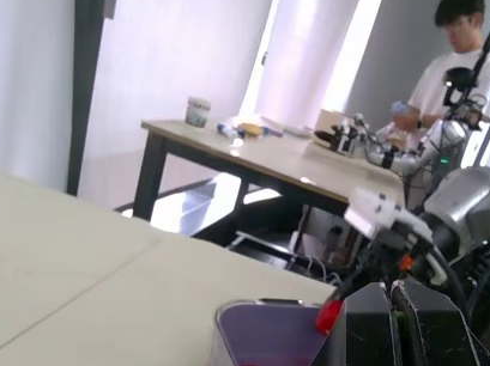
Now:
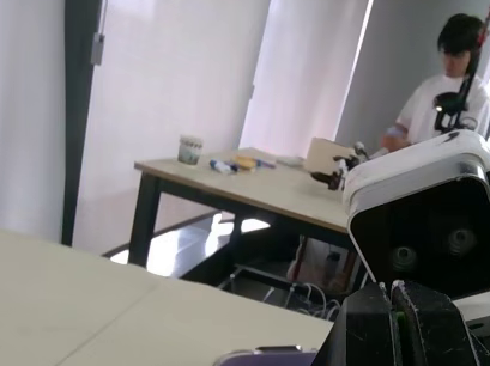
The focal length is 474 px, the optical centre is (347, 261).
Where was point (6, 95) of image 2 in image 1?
[14, 42]
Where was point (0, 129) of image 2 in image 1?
[8, 78]
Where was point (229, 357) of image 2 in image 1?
[232, 305]
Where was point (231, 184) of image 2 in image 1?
[238, 149]
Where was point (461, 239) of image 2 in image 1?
moved
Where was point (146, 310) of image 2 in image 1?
[151, 261]
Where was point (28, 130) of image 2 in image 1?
[35, 81]
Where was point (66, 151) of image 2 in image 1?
[73, 105]
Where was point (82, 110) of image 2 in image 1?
[90, 64]
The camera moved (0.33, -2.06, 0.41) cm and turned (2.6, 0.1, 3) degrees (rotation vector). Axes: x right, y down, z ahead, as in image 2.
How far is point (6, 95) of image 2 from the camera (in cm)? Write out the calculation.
Same point in image 1: (14, 42)
Lens distortion: too large to triangulate
Depth by eye: about 90.0 cm
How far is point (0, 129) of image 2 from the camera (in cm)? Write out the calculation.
Same point in image 1: (8, 78)
Lens distortion: too large to triangulate
Depth by eye: about 90.8 cm
